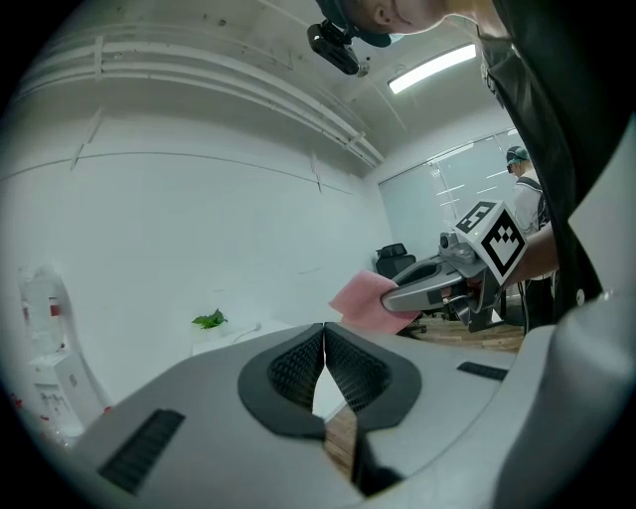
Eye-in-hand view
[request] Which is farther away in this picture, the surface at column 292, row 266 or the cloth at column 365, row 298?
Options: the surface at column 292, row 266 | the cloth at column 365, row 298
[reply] the surface at column 292, row 266
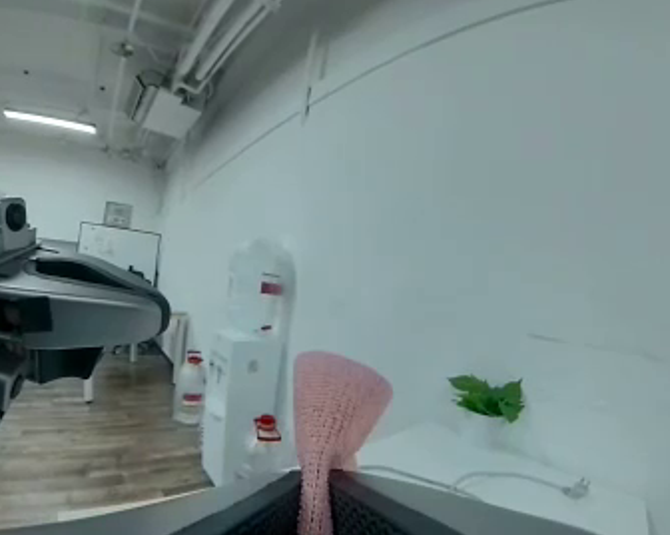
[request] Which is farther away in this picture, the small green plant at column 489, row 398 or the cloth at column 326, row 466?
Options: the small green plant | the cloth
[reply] the small green plant
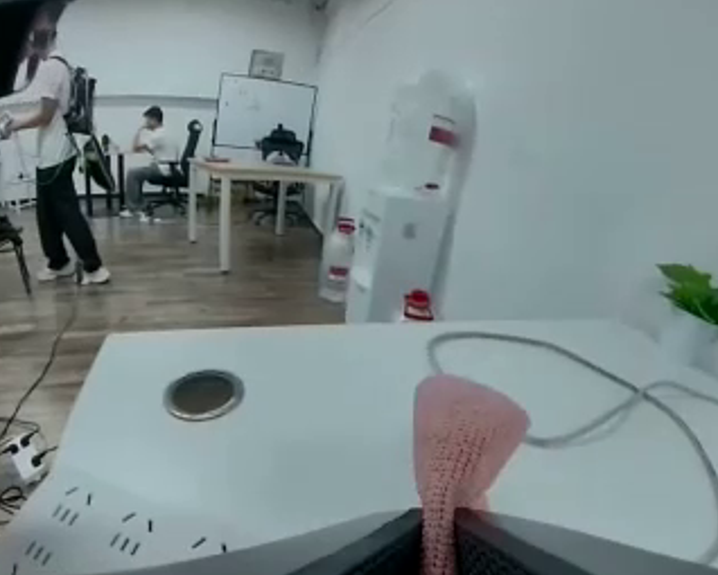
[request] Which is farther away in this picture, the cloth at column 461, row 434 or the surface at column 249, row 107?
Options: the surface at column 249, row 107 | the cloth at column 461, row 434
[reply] the surface at column 249, row 107
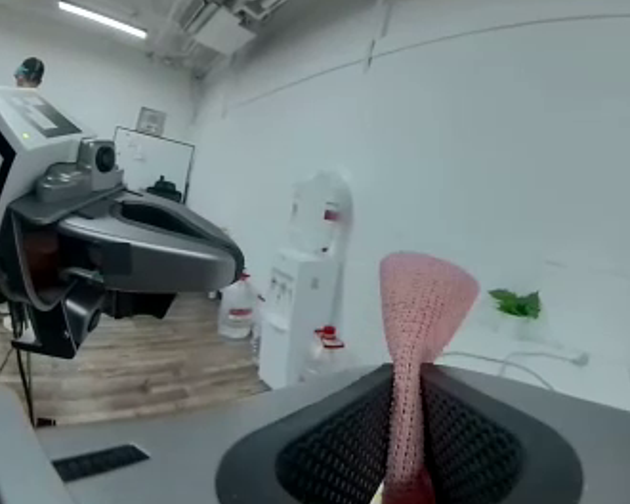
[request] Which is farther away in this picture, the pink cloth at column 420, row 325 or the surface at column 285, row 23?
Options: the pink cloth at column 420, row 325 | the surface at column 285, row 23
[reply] the surface at column 285, row 23
